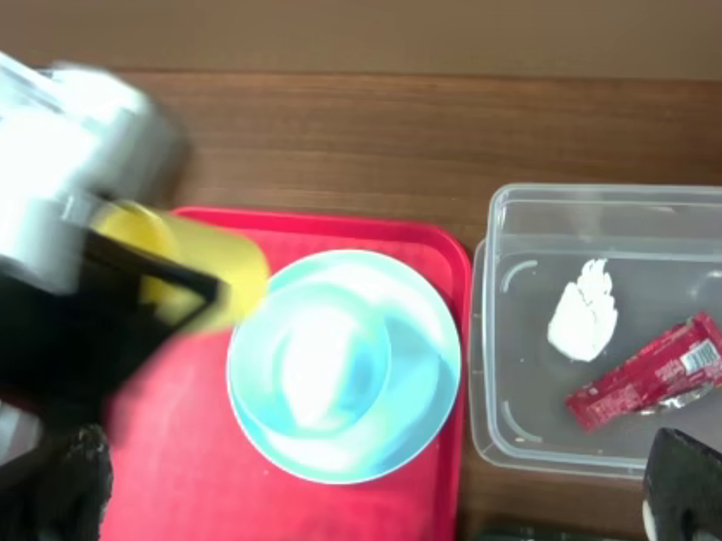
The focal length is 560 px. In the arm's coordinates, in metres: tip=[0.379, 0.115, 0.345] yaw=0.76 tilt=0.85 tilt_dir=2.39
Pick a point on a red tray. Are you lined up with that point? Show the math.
Red tray: pixel (207, 502)
Going straight down, the gripper lands at: (410, 489)
Offset right in the image ≈ -0.155 m
Offset up in the image ≈ -0.010 m
Image right, in the arm's axes = (cos(yaw), sin(yaw)) = (cos(0.76), sin(0.76)) = (0.725, 0.689)
Image up, in the arm's axes = (-sin(yaw), cos(yaw)) = (-0.689, 0.725)
Move = offset right * image right + offset up * image up = -0.155 * (0.725, 0.689) + (-0.010) * (-0.689, 0.725) = (-0.105, -0.114) m
Target = tip + move = (0.379, 0.115) + (-0.105, -0.114) = (0.274, 0.001) m
Length of the move = sqrt((-0.105)^2 + (-0.114)^2) = 0.155 m
Lined up (within 0.02 m)? 0.155 >= 0.02, so no
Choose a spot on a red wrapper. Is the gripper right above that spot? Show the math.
Red wrapper: pixel (686, 360)
Going straight down, the gripper lands at: (410, 489)
Offset right in the image ≈ 0.209 m
Offset up in the image ≈ 0.088 m
Image right, in the arm's axes = (cos(yaw), sin(yaw)) = (cos(0.76), sin(0.76)) = (0.725, 0.689)
Image up, in the arm's axes = (-sin(yaw), cos(yaw)) = (-0.689, 0.725)
Move = offset right * image right + offset up * image up = 0.209 * (0.725, 0.689) + 0.088 * (-0.689, 0.725) = (0.091, 0.208) m
Target = tip + move = (0.379, 0.115) + (0.091, 0.208) = (0.470, 0.323) m
Length of the move = sqrt(0.091^2 + 0.208^2) = 0.227 m
Lined up (within 0.02 m)? 0.227 >= 0.02, so no
